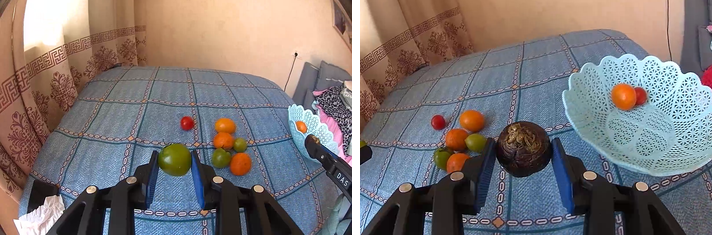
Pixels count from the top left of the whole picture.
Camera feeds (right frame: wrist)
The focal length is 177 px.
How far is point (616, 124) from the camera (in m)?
0.209
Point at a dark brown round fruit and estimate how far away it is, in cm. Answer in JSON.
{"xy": [523, 149], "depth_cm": 10.8}
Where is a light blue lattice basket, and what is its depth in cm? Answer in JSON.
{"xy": [667, 140], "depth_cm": 16.2}
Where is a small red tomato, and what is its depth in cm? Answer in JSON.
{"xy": [641, 95], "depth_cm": 21.3}
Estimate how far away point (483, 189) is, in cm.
7.9
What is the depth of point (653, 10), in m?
0.875
